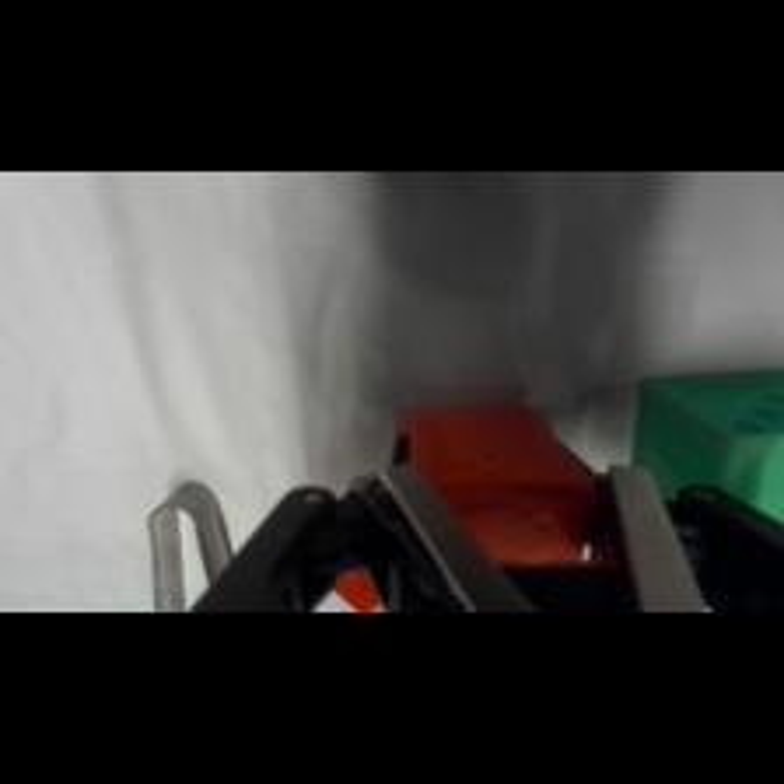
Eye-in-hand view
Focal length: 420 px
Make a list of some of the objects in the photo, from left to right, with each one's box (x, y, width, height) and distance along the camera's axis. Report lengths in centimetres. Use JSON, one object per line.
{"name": "orange object", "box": [399, 410, 199, 154], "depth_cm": 12.1}
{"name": "green box", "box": [634, 371, 150, 154], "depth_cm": 12.6}

